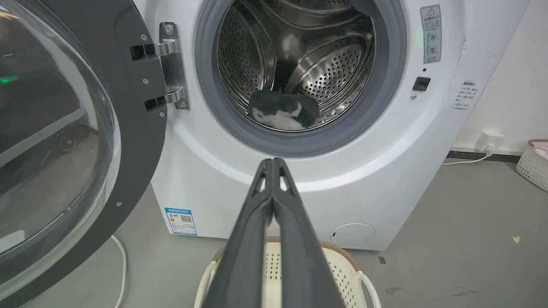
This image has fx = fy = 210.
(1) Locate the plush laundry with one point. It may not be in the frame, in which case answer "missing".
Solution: column 282, row 112
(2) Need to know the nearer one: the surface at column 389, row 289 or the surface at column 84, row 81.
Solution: Going with the surface at column 84, row 81.
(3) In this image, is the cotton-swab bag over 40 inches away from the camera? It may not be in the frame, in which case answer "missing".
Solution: missing
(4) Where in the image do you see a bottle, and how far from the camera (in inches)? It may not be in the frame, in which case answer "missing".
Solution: missing
